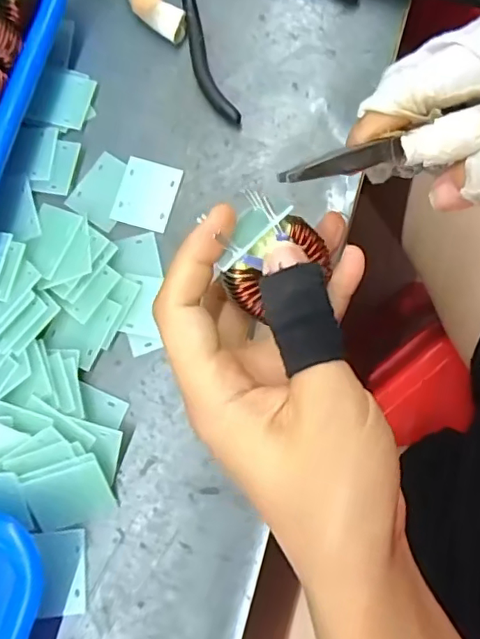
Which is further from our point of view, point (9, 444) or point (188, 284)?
point (9, 444)

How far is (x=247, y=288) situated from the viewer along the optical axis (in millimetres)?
204

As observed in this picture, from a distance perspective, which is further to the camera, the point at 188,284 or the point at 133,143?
the point at 133,143

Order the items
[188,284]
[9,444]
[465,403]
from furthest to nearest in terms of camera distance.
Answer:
[465,403]
[9,444]
[188,284]

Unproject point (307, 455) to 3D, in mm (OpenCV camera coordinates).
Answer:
(22, 42, 179)

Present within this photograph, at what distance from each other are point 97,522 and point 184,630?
6.1 centimetres

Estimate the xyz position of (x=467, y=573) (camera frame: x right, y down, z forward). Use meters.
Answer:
(0.148, 0.162, 0.361)

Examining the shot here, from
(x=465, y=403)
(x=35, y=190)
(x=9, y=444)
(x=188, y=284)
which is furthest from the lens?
(x=465, y=403)

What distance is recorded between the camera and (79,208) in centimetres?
28.6

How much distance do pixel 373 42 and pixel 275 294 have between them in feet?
0.59

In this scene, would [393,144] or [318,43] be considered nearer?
[393,144]

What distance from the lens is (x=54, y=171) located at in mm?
288

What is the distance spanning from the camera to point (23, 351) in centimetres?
27.0

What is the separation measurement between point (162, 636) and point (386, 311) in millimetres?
729

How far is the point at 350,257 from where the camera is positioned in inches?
8.31

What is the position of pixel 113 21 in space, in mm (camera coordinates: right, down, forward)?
(-71, -169, 298)

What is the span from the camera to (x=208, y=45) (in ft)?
0.95

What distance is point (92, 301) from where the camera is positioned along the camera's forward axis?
0.28 metres

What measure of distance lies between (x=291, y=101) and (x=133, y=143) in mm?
88

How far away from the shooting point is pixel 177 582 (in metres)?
0.27

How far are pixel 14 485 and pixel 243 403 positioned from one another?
0.13 meters

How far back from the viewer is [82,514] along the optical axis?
272 millimetres

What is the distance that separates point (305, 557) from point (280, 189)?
0.17 meters
